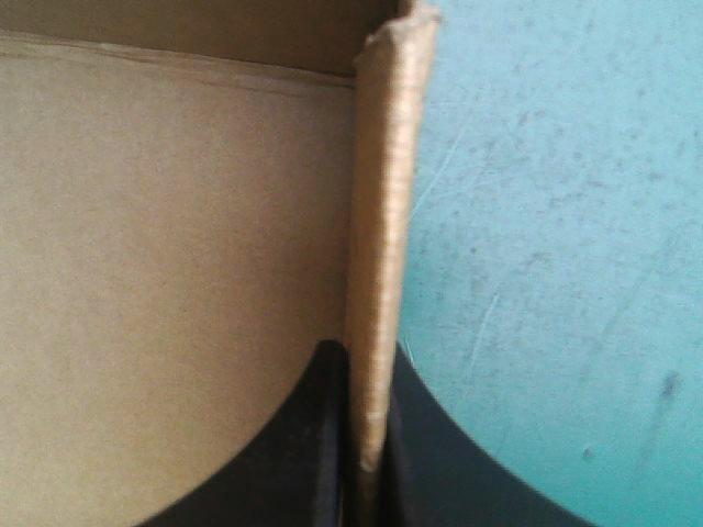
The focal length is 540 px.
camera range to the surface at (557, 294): 18.8 centimetres
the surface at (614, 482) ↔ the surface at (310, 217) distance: 14.6 centimetres
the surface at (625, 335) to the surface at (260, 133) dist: 14.2 centimetres
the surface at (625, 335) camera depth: 19.1 centimetres
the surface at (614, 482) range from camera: 19.8 centimetres
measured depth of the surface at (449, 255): 18.5 centimetres
